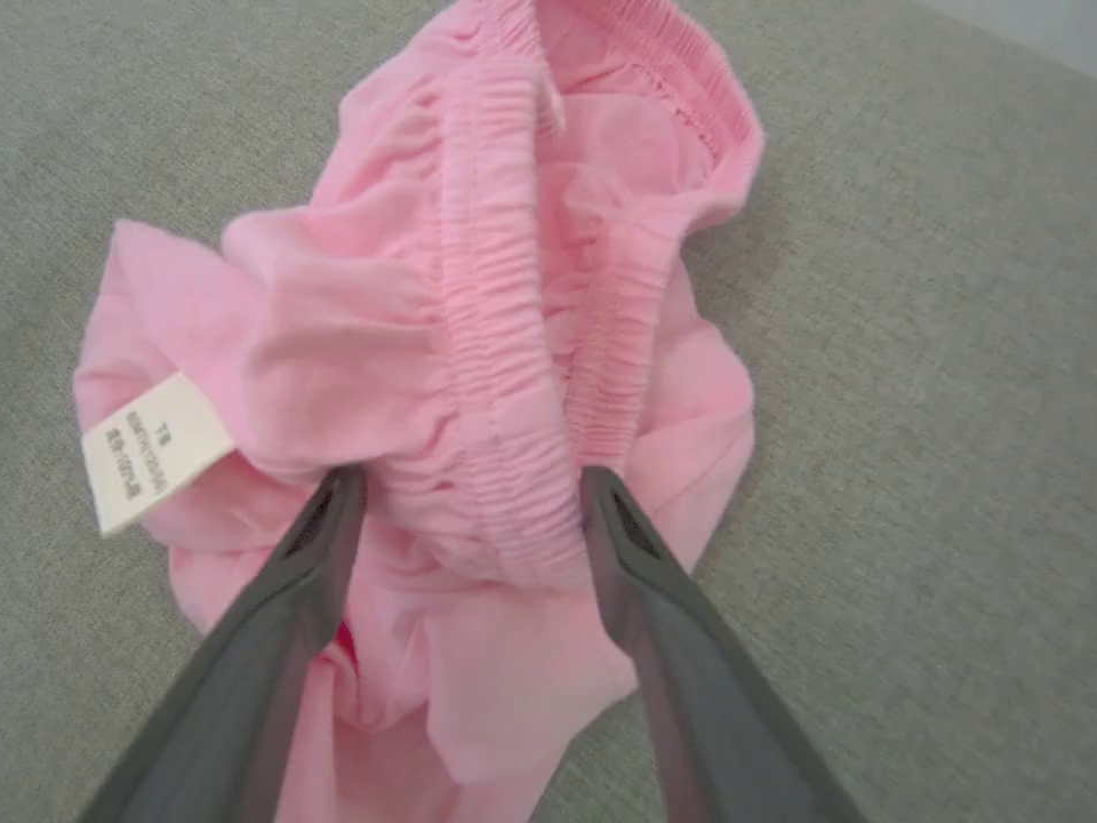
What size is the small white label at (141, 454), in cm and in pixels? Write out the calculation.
Real span ~ 2.7 cm
Edges: (92, 488), (213, 406)
Span in the image = sqrt((213 - 92)**2 + (488 - 406)**2) = 146 px
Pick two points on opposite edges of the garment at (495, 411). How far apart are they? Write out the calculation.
Real span ~ 16.3 cm
Edges: (79, 411), (750, 411)
Span in the image = 750 - 79 = 671 px
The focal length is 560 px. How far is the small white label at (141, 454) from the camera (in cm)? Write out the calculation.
Distance from the camera = focal length * real span / span in the image = 560 * 2.7 / 146 = 10.4 cm
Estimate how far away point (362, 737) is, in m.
0.131
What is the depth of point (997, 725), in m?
0.126
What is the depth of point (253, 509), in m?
0.119
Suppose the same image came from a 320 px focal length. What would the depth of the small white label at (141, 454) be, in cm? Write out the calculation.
Distance from the camera = focal length * real span / span in the image = 320 * 2.7 / 146 = 5.9 cm
